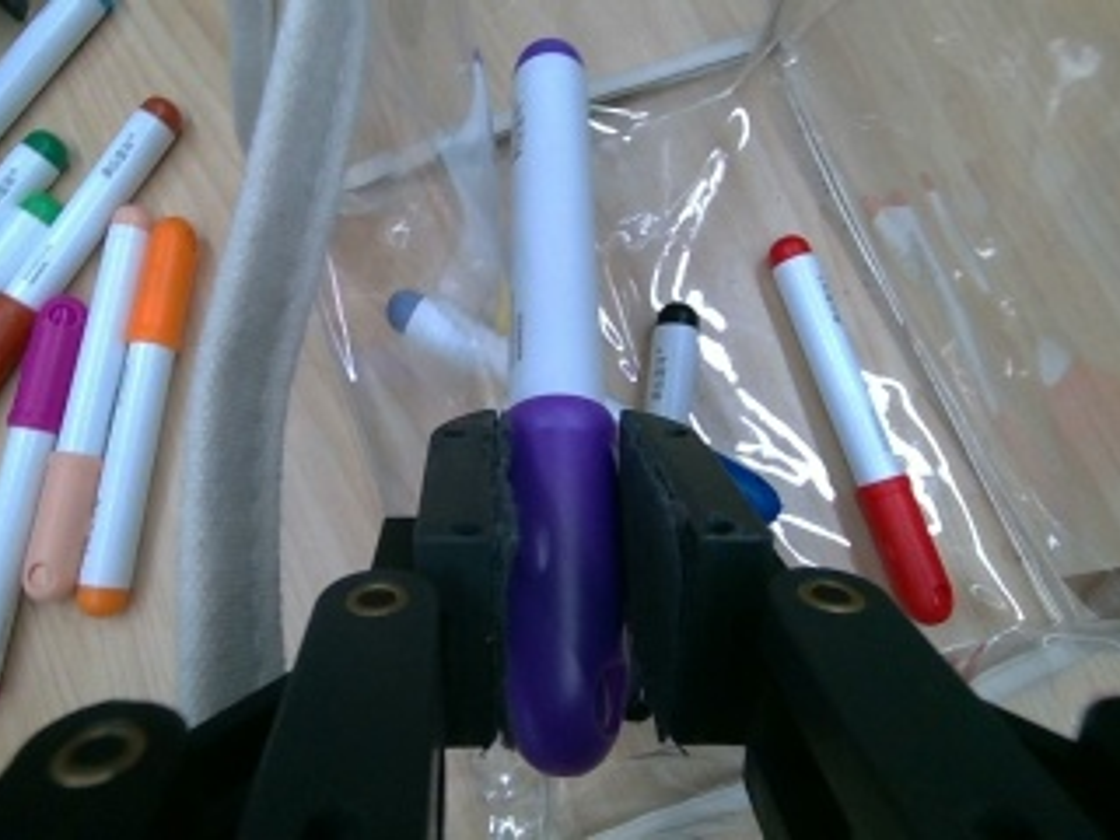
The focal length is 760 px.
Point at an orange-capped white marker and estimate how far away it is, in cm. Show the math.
Pixel: (166, 288)
Endpoints: (101, 613), (177, 217)
Size in pixels = √((177 - 101)² + (613 - 217)²) = 403 px
Actual size ≈ 13.2 cm
Distance from the camera = focal length · actual size / size in pixels = 760 · 13.2 / 403 = 24.9 cm
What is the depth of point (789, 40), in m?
0.292
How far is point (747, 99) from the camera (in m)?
0.287
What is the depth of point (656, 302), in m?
0.271
